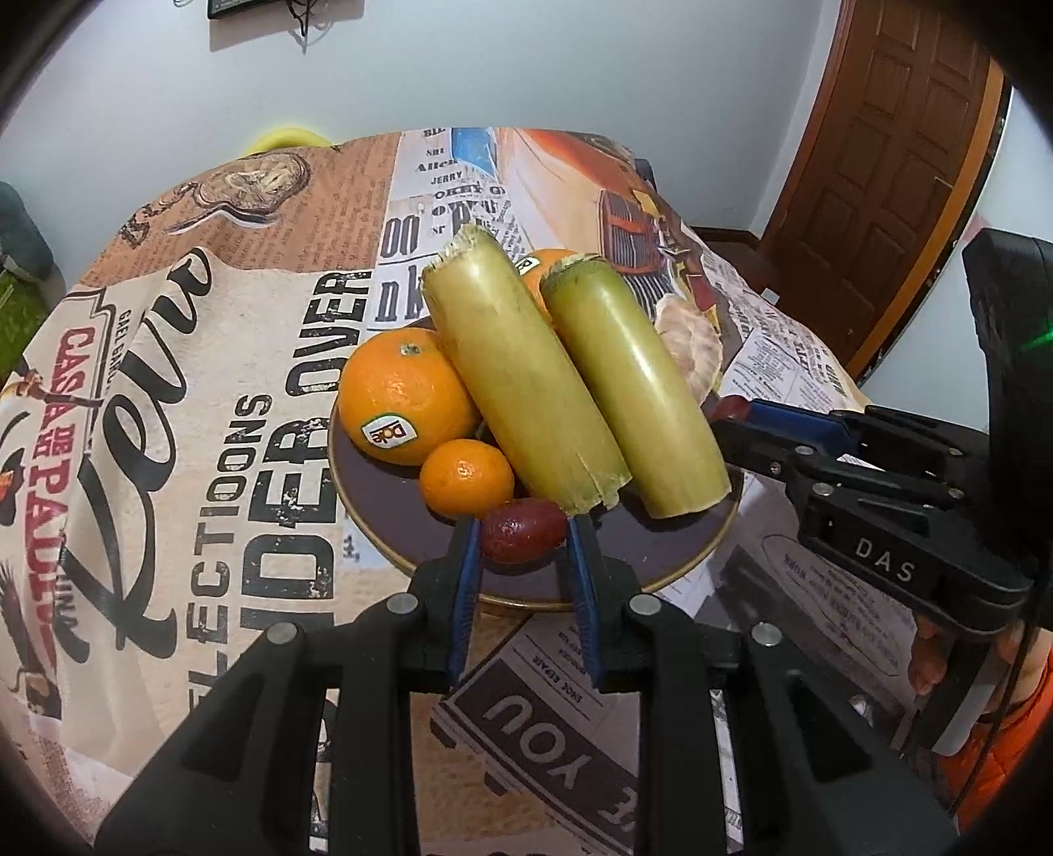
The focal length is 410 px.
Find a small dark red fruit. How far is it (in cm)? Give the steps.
Position in the image: (520, 530)
Edges: (523, 498), (523, 563)
Span in the image = 563 - 498 = 65 px
True span ~ 2.0 cm
Distance = focal length * true span / span in the image = 410 * 2.0 / 65 = 12.6 cm
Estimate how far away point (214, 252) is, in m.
0.222
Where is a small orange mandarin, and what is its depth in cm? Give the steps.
Position in the image: (466, 477)
Edges: (420, 479), (514, 476)
Span in the image = sqrt((514 - 420)**2 + (479 - 476)**2) = 94 px
True span ~ 3.4 cm
Distance = focal length * true span / span in the image = 410 * 3.4 / 94 = 14.8 cm
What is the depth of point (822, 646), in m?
0.139
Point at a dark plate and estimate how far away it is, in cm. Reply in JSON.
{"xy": [382, 494], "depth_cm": 15.0}
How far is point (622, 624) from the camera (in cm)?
7.5
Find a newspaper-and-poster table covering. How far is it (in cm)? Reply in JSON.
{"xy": [224, 396], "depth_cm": 18.3}
